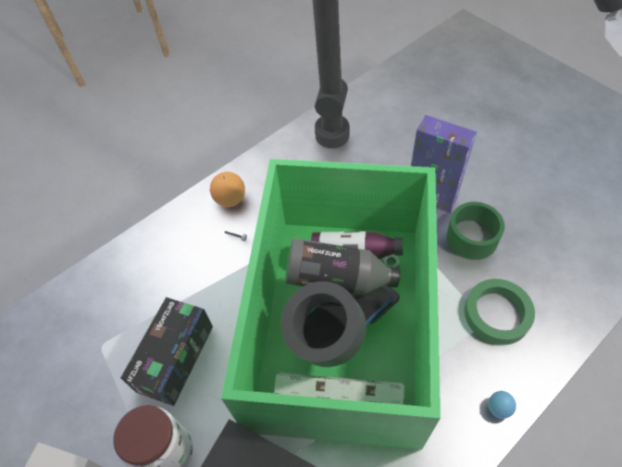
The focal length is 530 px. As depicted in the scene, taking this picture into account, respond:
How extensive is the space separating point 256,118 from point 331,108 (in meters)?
1.188

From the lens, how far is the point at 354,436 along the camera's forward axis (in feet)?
2.395

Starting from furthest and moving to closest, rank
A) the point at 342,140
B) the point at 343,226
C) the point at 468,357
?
the point at 342,140
the point at 343,226
the point at 468,357

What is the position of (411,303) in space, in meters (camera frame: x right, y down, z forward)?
(0.167, 0.116, 0.875)

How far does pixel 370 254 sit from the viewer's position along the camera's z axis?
30.27 inches

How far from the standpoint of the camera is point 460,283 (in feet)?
2.934

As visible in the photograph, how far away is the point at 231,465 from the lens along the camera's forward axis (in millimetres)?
673

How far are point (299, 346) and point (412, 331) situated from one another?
227 mm

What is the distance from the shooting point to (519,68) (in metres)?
1.187

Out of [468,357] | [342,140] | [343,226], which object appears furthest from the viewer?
[342,140]

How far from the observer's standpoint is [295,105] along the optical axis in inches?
85.05

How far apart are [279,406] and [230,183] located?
454 mm

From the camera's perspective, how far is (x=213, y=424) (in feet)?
2.582

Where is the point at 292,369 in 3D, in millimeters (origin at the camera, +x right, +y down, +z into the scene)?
(-29, 210, 824)

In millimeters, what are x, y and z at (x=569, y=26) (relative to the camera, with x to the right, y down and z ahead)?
(1169, -934, 2361)

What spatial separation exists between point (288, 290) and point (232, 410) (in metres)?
0.265

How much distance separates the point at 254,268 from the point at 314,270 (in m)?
0.084

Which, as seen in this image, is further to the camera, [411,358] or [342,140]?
[342,140]

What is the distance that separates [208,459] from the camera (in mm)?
678

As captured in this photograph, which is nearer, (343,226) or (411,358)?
(411,358)

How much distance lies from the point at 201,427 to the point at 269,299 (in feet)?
0.709

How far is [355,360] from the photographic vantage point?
826 mm
